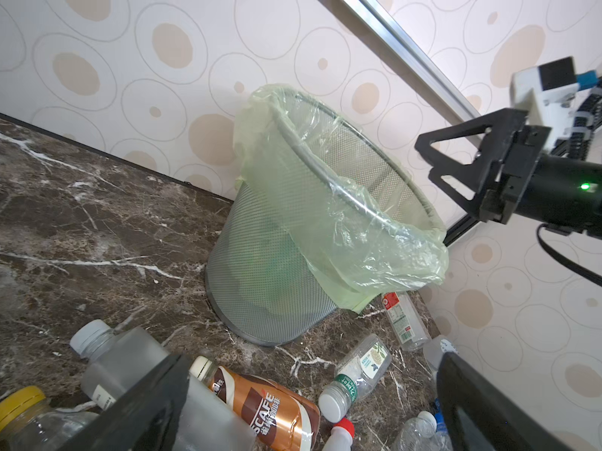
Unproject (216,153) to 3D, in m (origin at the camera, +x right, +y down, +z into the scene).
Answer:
(-0.177, -0.142, 0.539)

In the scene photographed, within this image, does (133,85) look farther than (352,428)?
Yes

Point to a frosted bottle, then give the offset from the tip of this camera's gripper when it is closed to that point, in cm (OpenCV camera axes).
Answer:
[120,360], offset (-17.5, 7.0, 15.4)

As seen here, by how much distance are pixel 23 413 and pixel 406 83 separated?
2.188ft

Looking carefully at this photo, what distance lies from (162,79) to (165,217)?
22.0 centimetres

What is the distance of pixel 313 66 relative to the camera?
1.517ft

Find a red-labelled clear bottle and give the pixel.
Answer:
[404,320]

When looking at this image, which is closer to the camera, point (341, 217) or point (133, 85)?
point (341, 217)

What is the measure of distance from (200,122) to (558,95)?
515 mm

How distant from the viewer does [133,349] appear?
258 millimetres

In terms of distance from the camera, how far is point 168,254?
410mm

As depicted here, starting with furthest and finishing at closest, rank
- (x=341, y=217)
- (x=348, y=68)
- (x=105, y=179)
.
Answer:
(x=348, y=68), (x=105, y=179), (x=341, y=217)

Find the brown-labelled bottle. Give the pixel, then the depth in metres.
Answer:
(265, 405), 0.293 metres

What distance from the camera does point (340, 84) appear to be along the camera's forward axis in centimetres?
48.9

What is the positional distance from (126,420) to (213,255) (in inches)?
13.43

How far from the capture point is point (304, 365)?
0.42 meters

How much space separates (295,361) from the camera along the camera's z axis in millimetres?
413

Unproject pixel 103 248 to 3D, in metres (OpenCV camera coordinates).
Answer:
(-0.273, 0.031, 0.360)

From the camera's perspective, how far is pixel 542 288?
0.62 meters

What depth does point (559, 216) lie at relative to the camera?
0.695 ft
